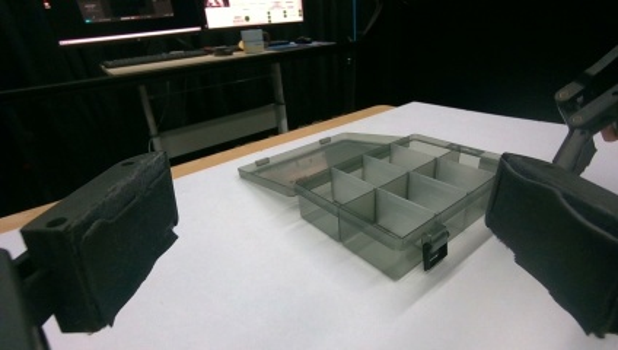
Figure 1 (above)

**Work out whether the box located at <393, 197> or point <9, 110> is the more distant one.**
Probably point <9, 110>.

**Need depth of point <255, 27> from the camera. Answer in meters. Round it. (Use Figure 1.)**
It's 1.54 metres away.

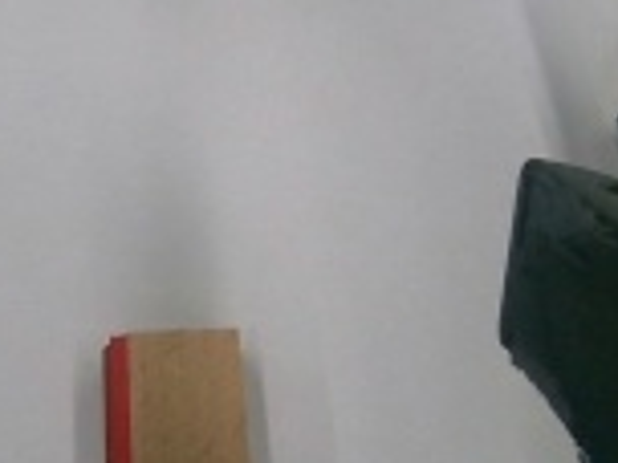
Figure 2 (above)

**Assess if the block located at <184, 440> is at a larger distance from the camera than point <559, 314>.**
Yes.

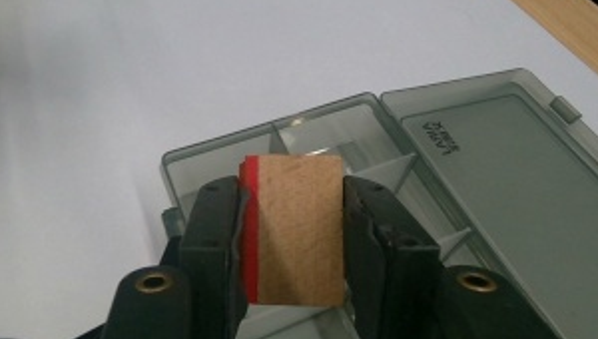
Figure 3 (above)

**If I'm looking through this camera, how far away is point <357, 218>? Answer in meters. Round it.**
That's 0.08 metres.

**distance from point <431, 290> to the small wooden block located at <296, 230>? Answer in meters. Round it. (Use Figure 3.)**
My estimate is 0.03 metres.

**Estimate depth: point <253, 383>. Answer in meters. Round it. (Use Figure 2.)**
0.17 metres, roughly.

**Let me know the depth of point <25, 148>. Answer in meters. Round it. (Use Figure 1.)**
It's 1.10 metres away.

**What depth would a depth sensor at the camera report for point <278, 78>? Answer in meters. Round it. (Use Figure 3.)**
Around 0.32 metres.

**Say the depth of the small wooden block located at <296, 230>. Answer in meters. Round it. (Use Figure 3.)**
Roughly 0.09 metres.

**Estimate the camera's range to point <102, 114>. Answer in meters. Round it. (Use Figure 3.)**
0.29 metres or so.

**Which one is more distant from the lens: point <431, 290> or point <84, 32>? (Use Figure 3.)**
Point <84, 32> is deeper.

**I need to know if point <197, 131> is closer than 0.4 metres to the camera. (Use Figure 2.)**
Yes.

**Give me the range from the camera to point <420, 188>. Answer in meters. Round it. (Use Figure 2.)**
That's 0.19 metres.

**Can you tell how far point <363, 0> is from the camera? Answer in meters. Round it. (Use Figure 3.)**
Point <363, 0> sits about 0.38 metres away.

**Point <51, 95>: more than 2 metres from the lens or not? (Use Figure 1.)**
No.

